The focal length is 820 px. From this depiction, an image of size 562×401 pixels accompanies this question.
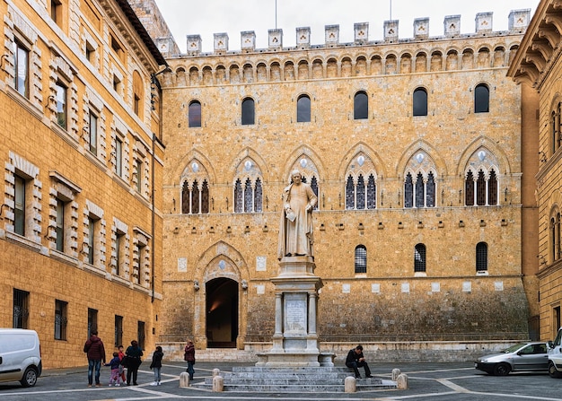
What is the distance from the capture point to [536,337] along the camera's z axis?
38.2 m

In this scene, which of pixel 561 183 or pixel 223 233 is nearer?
pixel 561 183

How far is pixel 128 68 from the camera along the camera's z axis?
37.1 meters

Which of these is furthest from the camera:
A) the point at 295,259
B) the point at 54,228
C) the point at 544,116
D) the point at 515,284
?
the point at 515,284

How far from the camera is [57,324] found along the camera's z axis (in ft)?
89.8

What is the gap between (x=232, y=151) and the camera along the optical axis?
42062 millimetres

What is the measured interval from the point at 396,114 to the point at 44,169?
65.8ft

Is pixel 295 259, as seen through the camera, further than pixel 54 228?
No

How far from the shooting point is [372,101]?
4125 cm

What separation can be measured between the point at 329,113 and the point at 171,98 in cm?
834

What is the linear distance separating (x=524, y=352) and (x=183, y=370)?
41.1 feet

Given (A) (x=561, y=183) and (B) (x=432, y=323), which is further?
(B) (x=432, y=323)

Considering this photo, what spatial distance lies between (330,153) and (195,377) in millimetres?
17848

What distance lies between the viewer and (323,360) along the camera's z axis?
2094 cm

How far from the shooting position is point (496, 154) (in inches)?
1575

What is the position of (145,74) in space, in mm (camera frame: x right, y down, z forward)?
(-6603, -6142, 40156)

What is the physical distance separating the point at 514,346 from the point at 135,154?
19113 mm

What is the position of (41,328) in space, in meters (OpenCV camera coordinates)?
(-7.46, 4.00, 25.62)

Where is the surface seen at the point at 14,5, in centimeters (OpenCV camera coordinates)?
(-787, -576, 2430)

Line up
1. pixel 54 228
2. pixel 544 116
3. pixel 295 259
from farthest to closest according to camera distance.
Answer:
pixel 544 116, pixel 54 228, pixel 295 259

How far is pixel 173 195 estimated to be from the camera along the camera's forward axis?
42.2 metres

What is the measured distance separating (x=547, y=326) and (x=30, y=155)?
772 inches

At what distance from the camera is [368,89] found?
41.4 m
